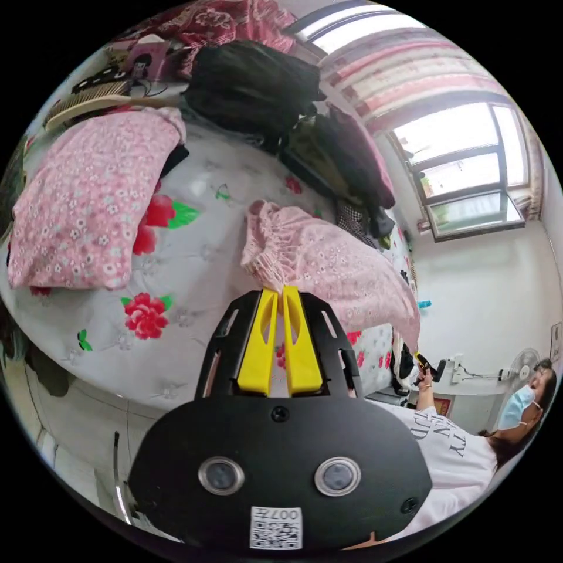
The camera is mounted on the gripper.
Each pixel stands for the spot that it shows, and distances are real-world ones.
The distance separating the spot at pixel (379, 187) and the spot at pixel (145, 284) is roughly 25.5 inches.
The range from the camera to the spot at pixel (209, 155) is 11.7 inches.
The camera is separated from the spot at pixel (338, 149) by 13.7 inches.
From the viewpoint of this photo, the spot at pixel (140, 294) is 8.1 inches away.
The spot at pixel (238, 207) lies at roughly 13.4 inches from the camera.
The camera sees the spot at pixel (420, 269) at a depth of 70.6 inches.
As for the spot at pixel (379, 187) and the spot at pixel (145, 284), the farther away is the spot at pixel (379, 187).
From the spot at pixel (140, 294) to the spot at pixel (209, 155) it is 13.6 inches.
